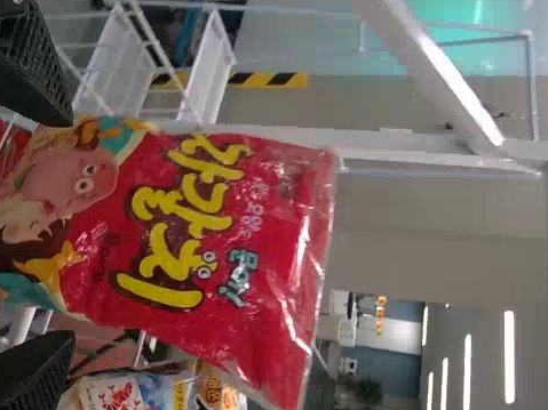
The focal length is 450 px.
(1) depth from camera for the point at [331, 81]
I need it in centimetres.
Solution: around 186.6 centimetres
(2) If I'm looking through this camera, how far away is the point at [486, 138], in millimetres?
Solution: around 290 millimetres
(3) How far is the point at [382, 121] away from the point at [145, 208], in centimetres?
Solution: around 158.8 centimetres
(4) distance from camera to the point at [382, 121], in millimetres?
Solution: around 1722 millimetres
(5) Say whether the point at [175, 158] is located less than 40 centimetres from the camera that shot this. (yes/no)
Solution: yes
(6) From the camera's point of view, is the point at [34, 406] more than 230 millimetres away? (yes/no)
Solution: no
